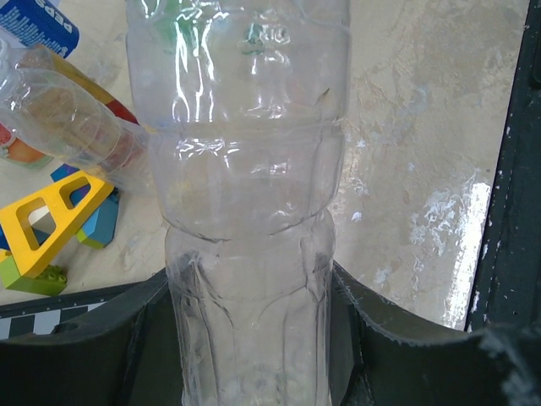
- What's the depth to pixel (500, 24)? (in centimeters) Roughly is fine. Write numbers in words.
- Thirty-three centimetres.
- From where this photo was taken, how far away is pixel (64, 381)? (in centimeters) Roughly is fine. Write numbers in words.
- Five centimetres.
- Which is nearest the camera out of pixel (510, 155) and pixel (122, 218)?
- Pixel (510, 155).
